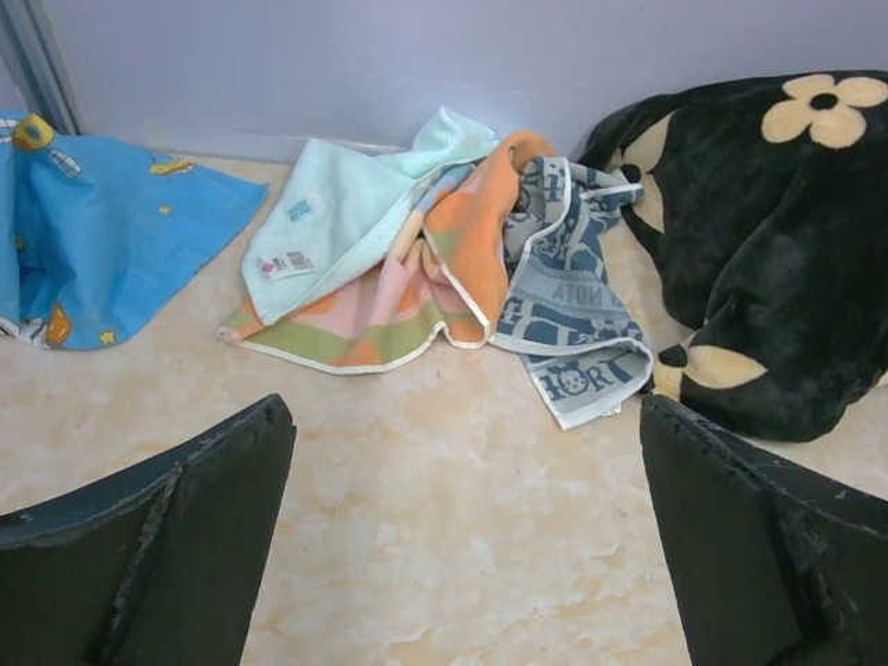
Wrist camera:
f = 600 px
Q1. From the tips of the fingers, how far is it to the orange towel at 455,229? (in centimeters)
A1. I estimate 38.7 cm.

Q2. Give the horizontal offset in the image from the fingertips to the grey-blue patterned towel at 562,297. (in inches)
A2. About 3.5 in to the right.

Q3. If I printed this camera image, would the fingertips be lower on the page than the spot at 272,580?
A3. No.

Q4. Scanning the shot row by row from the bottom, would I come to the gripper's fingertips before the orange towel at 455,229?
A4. Yes.

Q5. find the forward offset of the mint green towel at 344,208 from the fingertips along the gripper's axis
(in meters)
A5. Something like 0.358 m.

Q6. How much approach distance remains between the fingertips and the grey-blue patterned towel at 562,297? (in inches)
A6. Something like 11.7 in.

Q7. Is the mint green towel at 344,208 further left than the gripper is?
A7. yes

